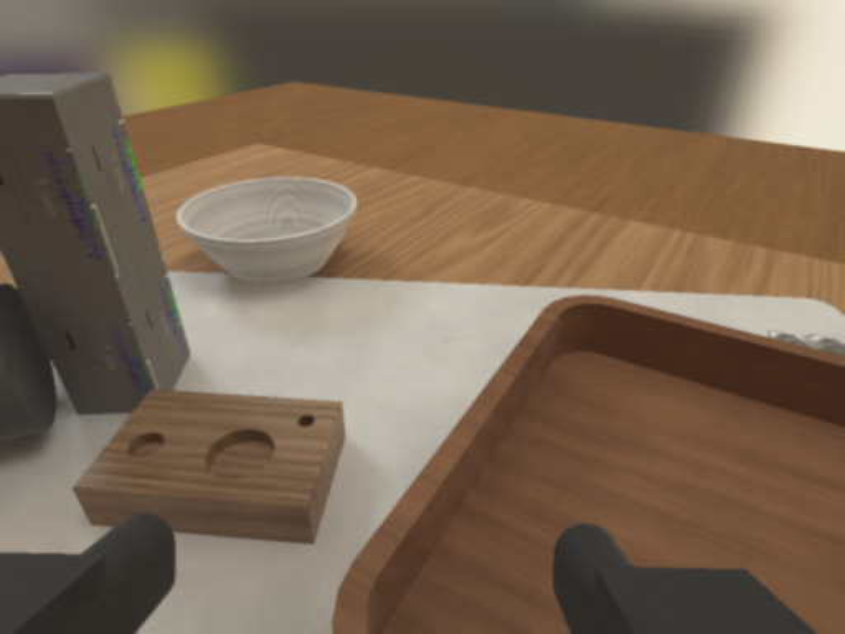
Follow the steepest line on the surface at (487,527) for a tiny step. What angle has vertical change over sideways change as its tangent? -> About 0 degrees
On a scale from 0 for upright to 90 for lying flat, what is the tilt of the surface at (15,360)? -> About 0 degrees
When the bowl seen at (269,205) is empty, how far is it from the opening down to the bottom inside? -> About 2.5 centimeters
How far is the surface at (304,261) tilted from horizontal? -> About 57 degrees
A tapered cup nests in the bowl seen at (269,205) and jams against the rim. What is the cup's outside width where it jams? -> About 8.5 centimeters
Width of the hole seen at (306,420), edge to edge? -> About 0.5 centimeters
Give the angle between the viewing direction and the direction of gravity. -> About 57 degrees
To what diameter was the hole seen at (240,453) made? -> About 1.9 centimeters
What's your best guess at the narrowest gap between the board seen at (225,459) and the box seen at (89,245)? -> About 0.6 centimeters
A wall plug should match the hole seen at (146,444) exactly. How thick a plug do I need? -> About 1.0 centimeters
